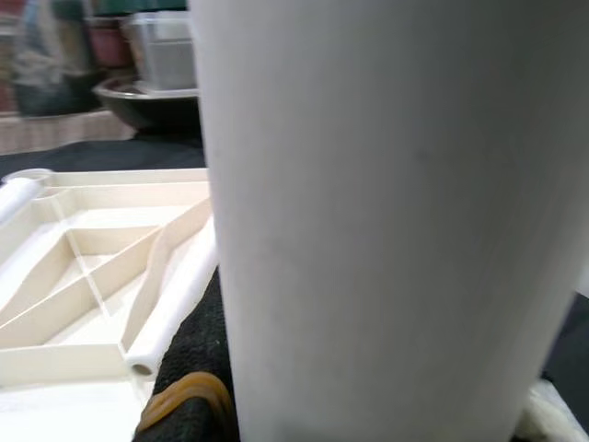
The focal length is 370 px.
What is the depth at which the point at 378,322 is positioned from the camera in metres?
0.052

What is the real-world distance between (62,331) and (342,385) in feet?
0.821

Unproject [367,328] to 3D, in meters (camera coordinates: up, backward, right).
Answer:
(-0.016, -0.053, 0.010)

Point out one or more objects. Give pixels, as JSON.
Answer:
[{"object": "metal bowl", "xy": [152, 100]}]

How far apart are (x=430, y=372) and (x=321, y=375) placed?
16 mm

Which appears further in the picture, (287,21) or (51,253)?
(51,253)

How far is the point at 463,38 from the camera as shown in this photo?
3.8 cm

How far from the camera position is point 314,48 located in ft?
0.134

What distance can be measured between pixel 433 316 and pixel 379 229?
15mm

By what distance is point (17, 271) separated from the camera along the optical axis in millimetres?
288

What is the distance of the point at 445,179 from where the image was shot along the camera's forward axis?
4.3cm

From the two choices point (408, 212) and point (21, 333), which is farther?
point (21, 333)

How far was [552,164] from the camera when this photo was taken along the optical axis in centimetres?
4.3

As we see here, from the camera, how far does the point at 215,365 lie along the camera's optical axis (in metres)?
0.065

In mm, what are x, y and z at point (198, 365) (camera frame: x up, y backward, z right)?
(-26, -64, -17)

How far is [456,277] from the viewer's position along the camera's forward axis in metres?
0.048

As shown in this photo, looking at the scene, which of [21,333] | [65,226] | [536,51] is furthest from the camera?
[65,226]

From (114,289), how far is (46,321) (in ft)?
0.155
